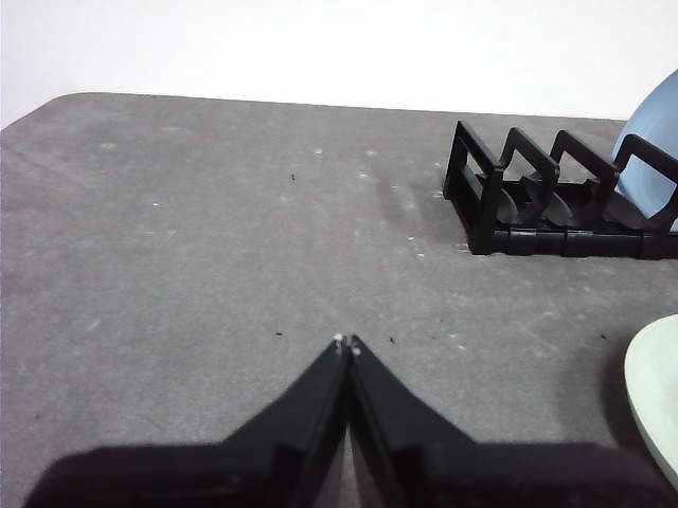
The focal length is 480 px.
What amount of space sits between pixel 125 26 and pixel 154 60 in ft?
0.184

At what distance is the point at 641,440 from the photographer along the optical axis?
261mm

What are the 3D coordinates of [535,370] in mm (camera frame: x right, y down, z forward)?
(116, 72, 298)

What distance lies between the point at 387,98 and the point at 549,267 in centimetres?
46.3

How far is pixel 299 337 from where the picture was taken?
0.311 meters

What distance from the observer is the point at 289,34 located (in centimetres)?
71.2

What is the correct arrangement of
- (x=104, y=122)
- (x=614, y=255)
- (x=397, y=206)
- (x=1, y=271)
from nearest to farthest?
1. (x=1, y=271)
2. (x=614, y=255)
3. (x=397, y=206)
4. (x=104, y=122)

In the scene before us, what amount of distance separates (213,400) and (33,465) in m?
0.085

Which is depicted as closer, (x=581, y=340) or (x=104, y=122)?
(x=581, y=340)

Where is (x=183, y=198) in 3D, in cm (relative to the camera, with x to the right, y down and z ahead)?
(-15.6, -5.4, 46.0)

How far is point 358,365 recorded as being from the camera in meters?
0.110

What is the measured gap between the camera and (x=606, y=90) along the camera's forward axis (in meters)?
0.775

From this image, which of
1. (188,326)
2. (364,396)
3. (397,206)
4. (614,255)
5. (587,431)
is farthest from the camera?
(397,206)

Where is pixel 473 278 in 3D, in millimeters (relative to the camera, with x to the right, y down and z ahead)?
(100, 19, 380)

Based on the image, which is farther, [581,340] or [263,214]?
[263,214]

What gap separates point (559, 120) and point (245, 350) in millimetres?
676

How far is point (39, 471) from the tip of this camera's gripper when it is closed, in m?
0.184

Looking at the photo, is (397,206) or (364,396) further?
(397,206)

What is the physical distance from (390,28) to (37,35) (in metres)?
0.511

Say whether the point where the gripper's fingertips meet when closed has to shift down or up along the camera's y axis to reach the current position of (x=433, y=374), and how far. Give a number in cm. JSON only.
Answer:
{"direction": "down", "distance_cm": 4.6}

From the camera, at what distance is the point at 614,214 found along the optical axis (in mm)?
446

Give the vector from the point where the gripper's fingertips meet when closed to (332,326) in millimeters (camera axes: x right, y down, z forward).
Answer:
(-10, 21, 189)

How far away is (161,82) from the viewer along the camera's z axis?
73.7 centimetres

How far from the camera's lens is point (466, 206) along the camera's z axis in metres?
0.455

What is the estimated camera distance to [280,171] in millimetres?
531

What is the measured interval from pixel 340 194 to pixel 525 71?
17.58 inches

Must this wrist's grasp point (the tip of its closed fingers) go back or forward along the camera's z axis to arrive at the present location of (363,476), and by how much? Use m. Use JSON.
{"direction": "back", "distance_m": 0.030}
